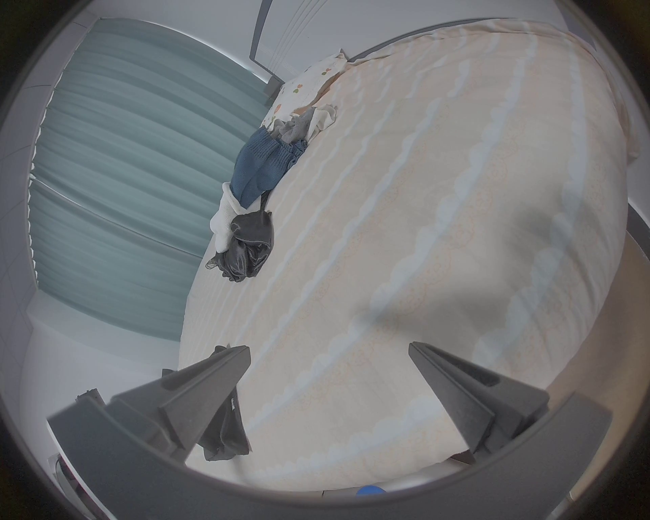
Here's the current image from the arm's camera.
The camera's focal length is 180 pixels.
depth from camera for the spot at pixel (x=194, y=335)
1: 0.641 m
2: 0.100 m
3: 0.345 m
4: 0.186 m
1
Compute the norm of the vector from the spot at pixel (x=448, y=139) to the spot at pixel (x=179, y=186).
1: 3.372 m
2: 6.374 m
3: 1.784 m
4: 0.944 m
3
Could you estimate how far the spot at pixel (x=318, y=308) is from the camera?
1: 0.094 m
2: 0.176 m
2
Could you estimate how far the spot at pixel (x=248, y=276) is from the camera?
1: 0.563 m
2: 0.102 m
3: 0.181 m
4: 0.319 m
4
Find the distance between the spot at pixel (x=448, y=139) and the camera.
1: 0.056 m
2: 0.120 m
2
